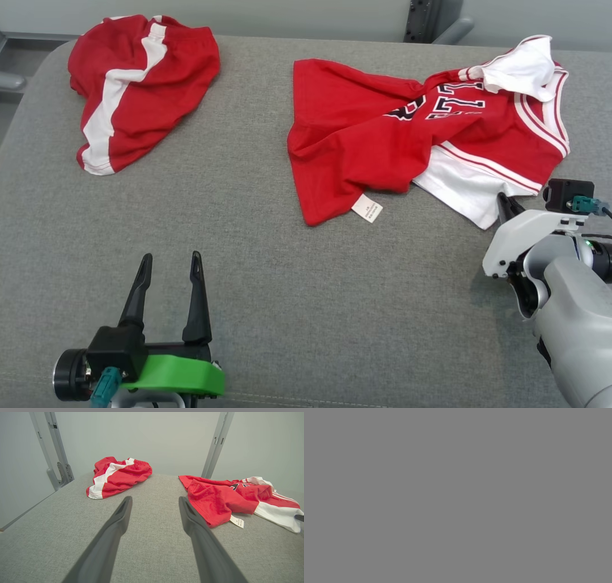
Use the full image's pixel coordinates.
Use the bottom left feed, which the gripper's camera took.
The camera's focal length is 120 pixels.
Input: What depth does the camera see point (x=137, y=565) at?
A. 46.8cm
B. 28.9cm
C. 11.0cm
D. 17.9cm
Output: D. 17.9cm
Input: What is the direct line distance between the garment at (x=220, y=499) and point (x=35, y=442)?
A. 158.0cm
B. 283.5cm
C. 88.1cm
Output: C. 88.1cm
Input: Which has the larger distance to the camera, point (x=190, y=437) or the garment at (x=220, y=499)?
A. the garment at (x=220, y=499)
B. point (x=190, y=437)
Output: B. point (x=190, y=437)
Input: What's the camera depth reading for point (x=132, y=536)?
A. 13.3cm
B. 21.6cm
Output: B. 21.6cm
Input: am i right that point (x=94, y=434) is further from camera than point (x=227, y=489)
A. No
B. Yes
Output: B. Yes
Input: How far back from the lens is point (x=35, y=442)?
A. 28.5cm
B. 57.9cm
Output: B. 57.9cm
